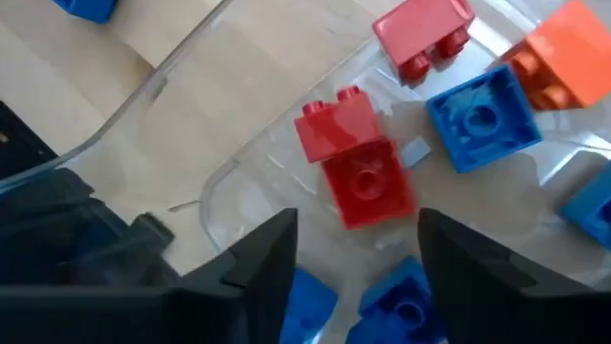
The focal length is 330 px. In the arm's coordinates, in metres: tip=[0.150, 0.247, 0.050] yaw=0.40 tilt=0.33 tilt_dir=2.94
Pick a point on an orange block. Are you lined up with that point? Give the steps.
Orange block: pixel (576, 53)
Going straight down, the gripper lands at: (373, 192)
Gap right in the image ≈ 0.068 m
Gap up in the image ≈ 0.055 m
Image right, in the arm's axes = (cos(yaw), sin(yaw)) = (cos(0.40), sin(0.40)) = (0.921, 0.389)
Image up, in the arm's axes = (-sin(yaw), cos(yaw)) = (-0.389, 0.921)
Move = gap right * image right + gap up * image up = 0.068 * (0.921, 0.389) + 0.055 * (-0.389, 0.921) = (0.041, 0.077) m
New position = tip + move = (0.150, 0.247) + (0.041, 0.077) = (0.191, 0.324) m
Length of the move = sqrt(0.041^2 + 0.077^2) = 0.087 m
Lined up (within 0.02 m)? 0.087 >= 0.02, so no
